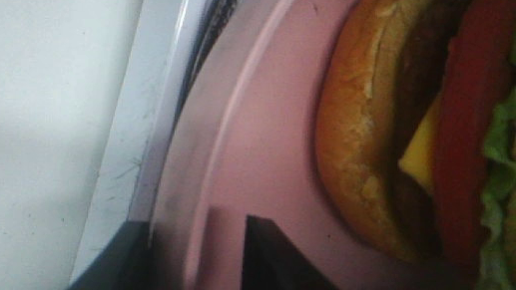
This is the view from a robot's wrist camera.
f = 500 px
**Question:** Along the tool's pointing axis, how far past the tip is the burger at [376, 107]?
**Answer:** approx. 5.6 cm

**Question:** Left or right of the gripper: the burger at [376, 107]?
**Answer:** right

